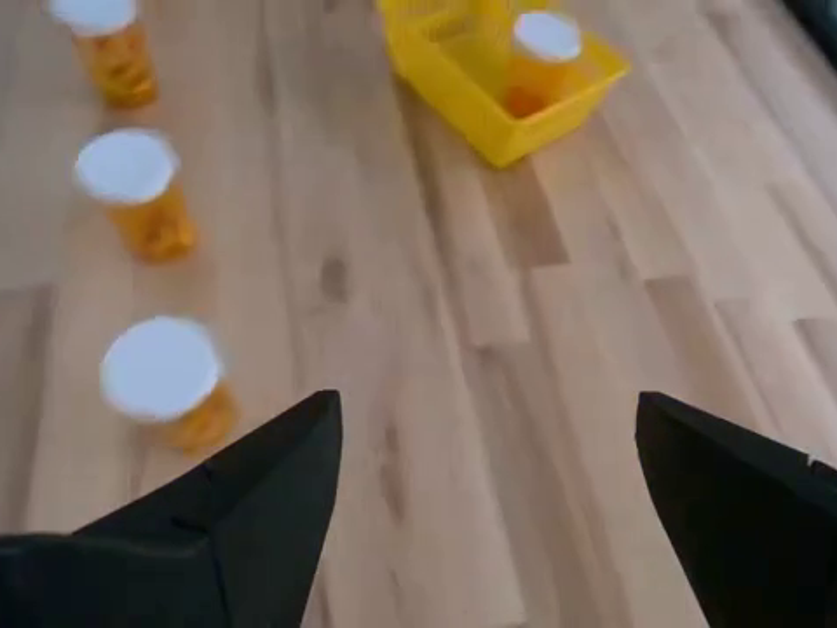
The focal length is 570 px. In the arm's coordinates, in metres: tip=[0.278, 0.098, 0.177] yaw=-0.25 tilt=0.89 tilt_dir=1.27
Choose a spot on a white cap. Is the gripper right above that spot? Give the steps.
White cap: at (161, 365)
Spot straight below the gripper: (443, 551)
Error right in the picture ~ -0.128 m
Error up in the picture ~ 0.064 m
Picture right, in the arm's axes = (cos(yaw), sin(yaw)) = (cos(-0.25), sin(-0.25)) = (0.969, -0.247)
Picture up, in the arm's axes = (-sin(yaw), cos(yaw)) = (0.247, 0.969)
Move = error right * picture right + error up * picture up = -0.128 * (0.969, -0.247) + 0.064 * (0.247, 0.969) = (-0.108, 0.094) m
New position = tip + move = (0.278, 0.098) + (-0.108, 0.094) = (0.170, 0.192) m
Length of the move = sqrt((-0.108)**2 + 0.094**2) = 0.143 m
Lined up (within 0.02 m)? 0.143 >= 0.02, so no
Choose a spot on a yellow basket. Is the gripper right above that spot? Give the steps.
Yellow basket: at (459, 81)
Spot straight below the gripper: (443, 551)
Error right in the picture ~ 0.005 m
Error up in the picture ~ 0.290 m
Picture right, in the arm's axes = (cos(yaw), sin(yaw)) = (cos(-0.25), sin(-0.25)) = (0.969, -0.247)
Picture up, in the arm's axes = (-sin(yaw), cos(yaw)) = (0.247, 0.969)
Move = error right * picture right + error up * picture up = 0.005 * (0.969, -0.247) + 0.290 * (0.247, 0.969) = (0.076, 0.280) m
New position = tip + move = (0.278, 0.098) + (0.076, 0.280) = (0.354, 0.378) m
Length of the move = sqrt(0.076**2 + 0.280**2) = 0.290 m
Lined up (within 0.02 m)? 0.290 >= 0.02, so no
